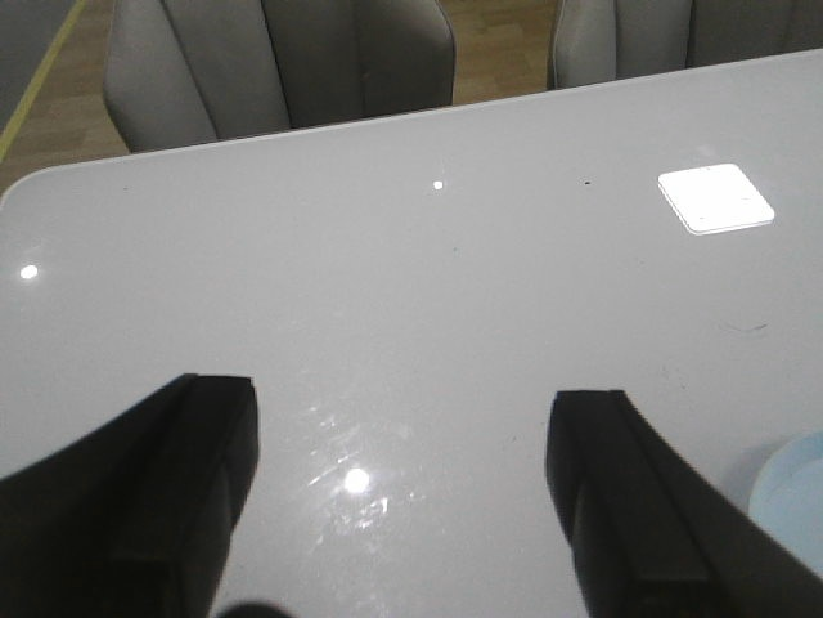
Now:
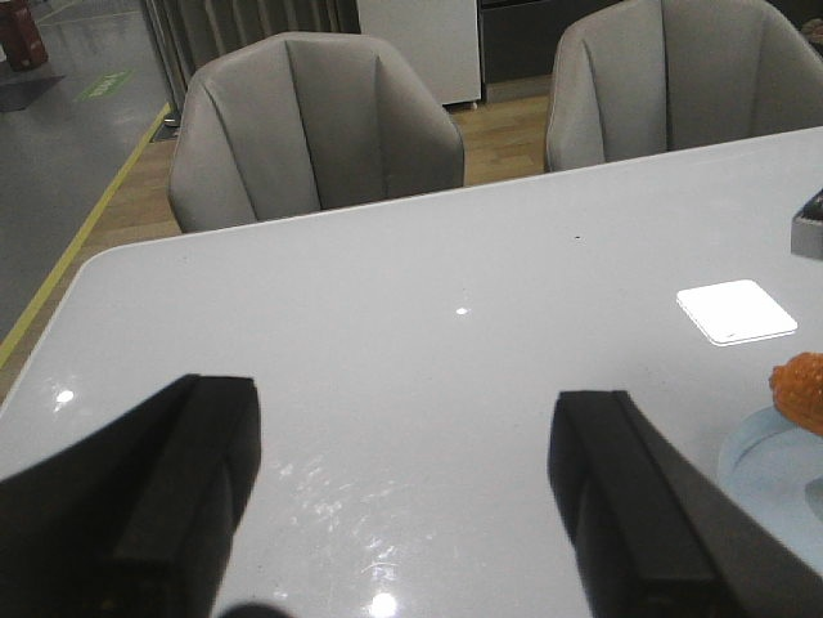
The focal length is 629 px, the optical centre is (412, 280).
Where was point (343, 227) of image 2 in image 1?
[313, 153]
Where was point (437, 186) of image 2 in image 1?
[422, 90]
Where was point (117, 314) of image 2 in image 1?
[47, 264]
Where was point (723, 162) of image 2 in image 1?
[756, 85]
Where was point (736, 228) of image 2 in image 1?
[769, 177]
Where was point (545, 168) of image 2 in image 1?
[550, 77]
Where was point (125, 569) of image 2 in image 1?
on the gripper
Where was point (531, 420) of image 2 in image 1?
[531, 431]
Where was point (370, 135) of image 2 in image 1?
[344, 24]
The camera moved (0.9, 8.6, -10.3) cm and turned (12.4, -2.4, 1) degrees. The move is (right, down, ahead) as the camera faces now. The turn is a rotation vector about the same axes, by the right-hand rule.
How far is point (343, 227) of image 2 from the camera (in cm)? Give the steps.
Match in image 1: (313, 153)
Lens distortion: small
With the camera's turn undone = (313, 153) rotated by (-12.4, 2.4, -1) degrees = (341, 293)
Parallax in y = 293 - 227 = 66 px
Pixels from centre = 293 - 280 = 13 px
Depth = (focal length × move down - pixels from centre × move ahead) / parallax = (629 × 8.6 - 13 × (-10.3)) / 66 = (5409.4 - (-133.9)) / 66 = 5543.3 / 66 = 84.0 cm
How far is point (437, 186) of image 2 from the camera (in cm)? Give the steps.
Match in image 1: (422, 90)
Lens distortion: small
With the camera's turn undone = (422, 90) rotated by (-12.4, 2.4, -1) degrees = (446, 231)
Parallax in y = 231 - 186 = 45 px
Pixels from centre = 231 - 280 = -49 px
Depth = (focal length × move down - pixels from centre × move ahead) / parallax = (629 × 8.6 - (-49) × (-10.3)) / 45 = (5409.4 - 504.7) / 45 = 4904.7 / 45 = 109.0 cm
